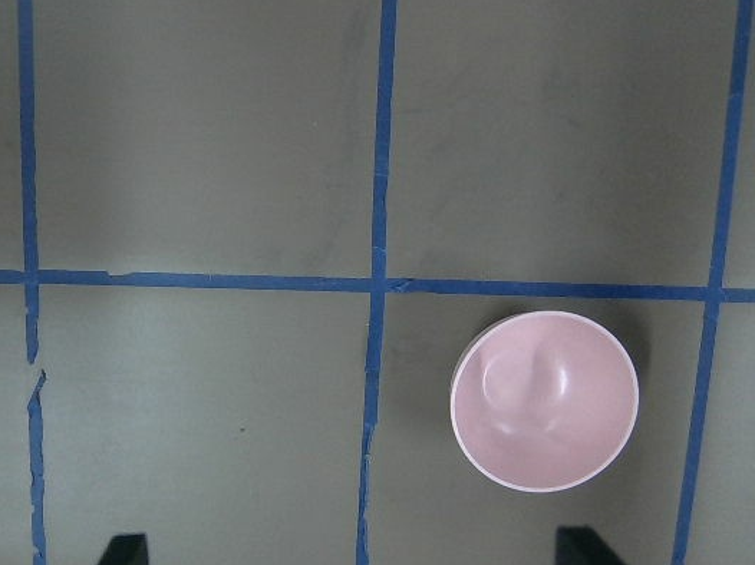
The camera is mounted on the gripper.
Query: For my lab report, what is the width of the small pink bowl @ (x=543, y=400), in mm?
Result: About 116 millimetres across.
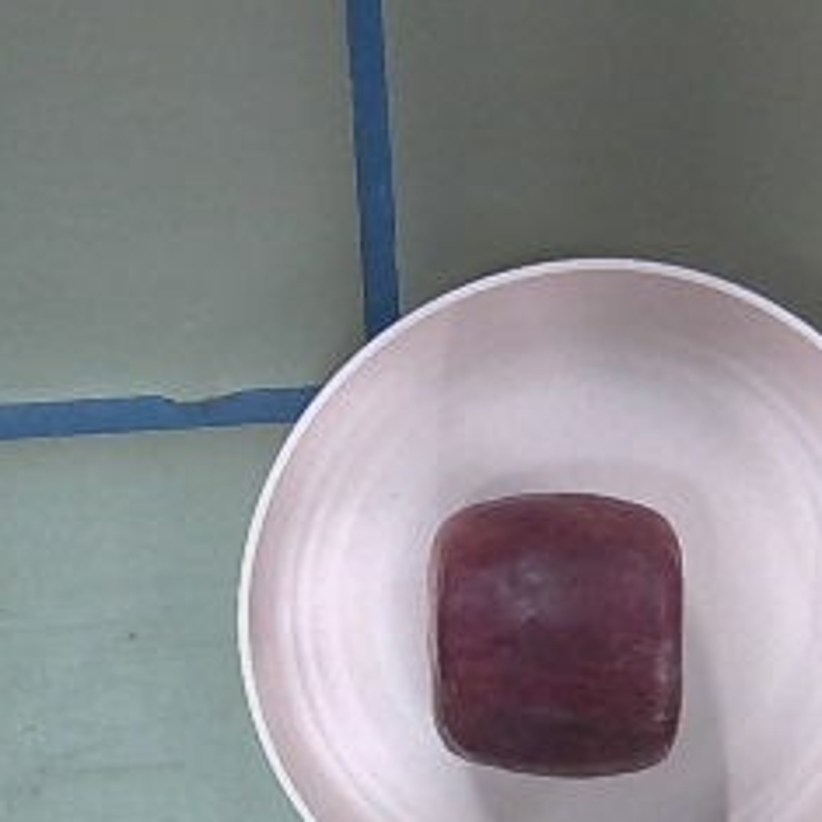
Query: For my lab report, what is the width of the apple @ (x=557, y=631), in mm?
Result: About 60 millimetres across.
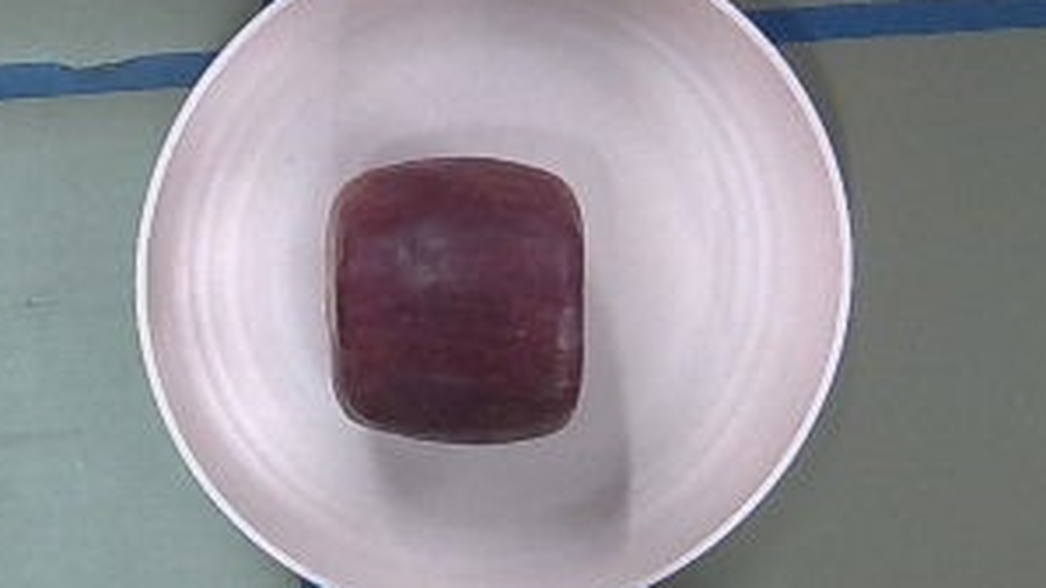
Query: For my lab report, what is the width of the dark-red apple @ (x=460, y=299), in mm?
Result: About 61 millimetres across.
